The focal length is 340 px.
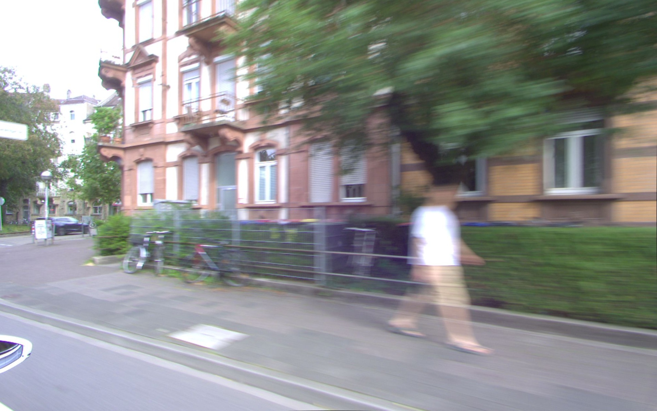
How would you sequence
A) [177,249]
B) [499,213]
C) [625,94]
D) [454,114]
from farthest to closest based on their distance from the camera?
[499,213]
[177,249]
[625,94]
[454,114]

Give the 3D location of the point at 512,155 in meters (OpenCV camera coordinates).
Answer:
(1.70, -0.50, 3.12)

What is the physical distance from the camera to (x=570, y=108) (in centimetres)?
269

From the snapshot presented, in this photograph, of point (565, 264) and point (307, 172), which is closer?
point (565, 264)

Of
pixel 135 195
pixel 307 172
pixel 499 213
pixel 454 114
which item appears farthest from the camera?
pixel 135 195

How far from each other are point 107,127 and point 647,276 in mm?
19094

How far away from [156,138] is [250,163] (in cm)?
565

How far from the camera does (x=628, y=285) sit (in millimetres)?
3619

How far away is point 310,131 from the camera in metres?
6.30

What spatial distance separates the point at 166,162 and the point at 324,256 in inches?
464

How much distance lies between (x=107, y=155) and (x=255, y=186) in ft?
27.7

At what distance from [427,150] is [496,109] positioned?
277 cm

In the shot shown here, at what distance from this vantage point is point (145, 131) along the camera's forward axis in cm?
1576

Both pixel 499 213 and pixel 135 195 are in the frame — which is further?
pixel 135 195

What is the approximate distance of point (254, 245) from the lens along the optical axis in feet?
22.5

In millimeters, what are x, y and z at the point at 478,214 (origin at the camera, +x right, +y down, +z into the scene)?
(4005, 70, 8969)

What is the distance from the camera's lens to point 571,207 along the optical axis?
315 inches

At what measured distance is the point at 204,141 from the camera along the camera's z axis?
13.6m

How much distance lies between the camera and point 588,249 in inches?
149

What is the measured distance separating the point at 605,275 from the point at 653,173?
5590 mm

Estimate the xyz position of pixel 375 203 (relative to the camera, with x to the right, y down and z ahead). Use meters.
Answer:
(1.40, -0.24, 10.16)

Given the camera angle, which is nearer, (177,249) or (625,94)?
(625,94)

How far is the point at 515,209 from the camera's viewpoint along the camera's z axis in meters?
8.57
